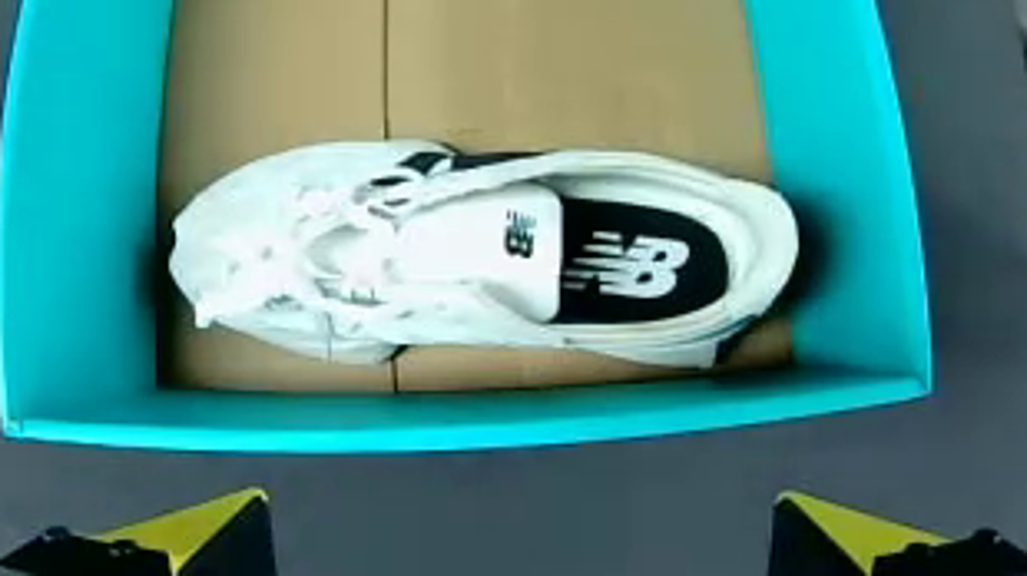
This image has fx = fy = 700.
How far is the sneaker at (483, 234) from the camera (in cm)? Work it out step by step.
Physical span ≈ 7.3 cm
Edges: (482, 344), (484, 158)
Span in the image = √((484 − 482)² + (344 − 158)²) = 186 px
Distance from the camera = focal length × physical span ÷ span in the image = 700 × 7.3 ÷ 186 = 27.5 cm
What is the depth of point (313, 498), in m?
0.355
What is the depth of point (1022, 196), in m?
0.365
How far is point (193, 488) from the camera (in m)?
0.356
